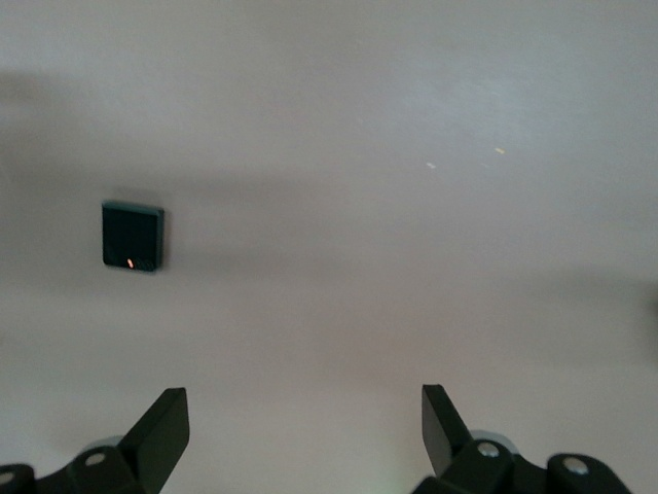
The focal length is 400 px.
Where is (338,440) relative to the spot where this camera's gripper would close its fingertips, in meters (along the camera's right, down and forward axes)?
(0.021, 0.220, 0.412)

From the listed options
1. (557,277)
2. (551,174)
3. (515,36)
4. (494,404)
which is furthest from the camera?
(494,404)

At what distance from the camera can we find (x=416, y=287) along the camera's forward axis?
0.507 m

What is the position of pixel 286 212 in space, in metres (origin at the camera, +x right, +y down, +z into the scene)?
(-0.055, -0.044, 0.487)

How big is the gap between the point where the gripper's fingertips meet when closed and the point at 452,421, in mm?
65

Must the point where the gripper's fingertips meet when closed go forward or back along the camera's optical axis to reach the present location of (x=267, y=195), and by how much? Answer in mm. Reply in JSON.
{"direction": "forward", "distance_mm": 319}

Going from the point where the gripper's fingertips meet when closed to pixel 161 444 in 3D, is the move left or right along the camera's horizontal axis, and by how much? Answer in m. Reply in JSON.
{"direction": "left", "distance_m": 0.043}

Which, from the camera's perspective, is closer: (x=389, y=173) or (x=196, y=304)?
(x=389, y=173)

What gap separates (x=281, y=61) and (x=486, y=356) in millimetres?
450

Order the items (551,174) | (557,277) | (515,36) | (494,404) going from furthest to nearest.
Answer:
1. (494,404)
2. (557,277)
3. (551,174)
4. (515,36)

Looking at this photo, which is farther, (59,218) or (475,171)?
(59,218)

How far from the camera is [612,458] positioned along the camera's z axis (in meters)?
0.566

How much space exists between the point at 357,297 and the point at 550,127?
0.993ft

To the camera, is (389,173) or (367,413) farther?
(367,413)

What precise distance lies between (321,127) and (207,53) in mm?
150

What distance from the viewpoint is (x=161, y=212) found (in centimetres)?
48.4

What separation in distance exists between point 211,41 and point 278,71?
0.262 ft

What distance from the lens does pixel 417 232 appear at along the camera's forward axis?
48.8 centimetres

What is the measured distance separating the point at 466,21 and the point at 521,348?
1.328 ft

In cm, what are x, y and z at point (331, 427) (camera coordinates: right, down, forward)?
(0.0, 25.8, 57.1)

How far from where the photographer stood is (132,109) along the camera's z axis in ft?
1.510

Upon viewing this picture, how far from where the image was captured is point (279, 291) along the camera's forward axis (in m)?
0.516

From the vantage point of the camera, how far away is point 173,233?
0.500m

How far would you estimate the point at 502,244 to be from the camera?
19.21 inches

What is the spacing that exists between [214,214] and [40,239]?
0.765 feet

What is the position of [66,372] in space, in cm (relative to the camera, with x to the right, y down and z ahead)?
(-37.8, 17.6, 56.2)

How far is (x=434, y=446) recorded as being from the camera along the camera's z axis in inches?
5.18
